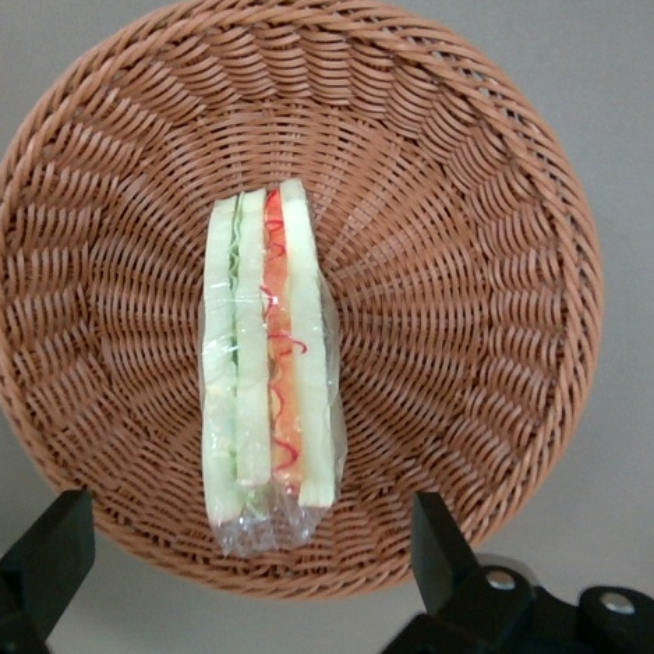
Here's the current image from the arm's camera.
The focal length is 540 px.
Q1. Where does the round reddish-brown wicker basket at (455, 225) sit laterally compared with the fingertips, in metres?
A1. right: 0.093 metres

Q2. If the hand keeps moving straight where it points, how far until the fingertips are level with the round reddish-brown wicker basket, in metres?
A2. 0.124 metres

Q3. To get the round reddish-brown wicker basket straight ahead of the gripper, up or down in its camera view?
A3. up

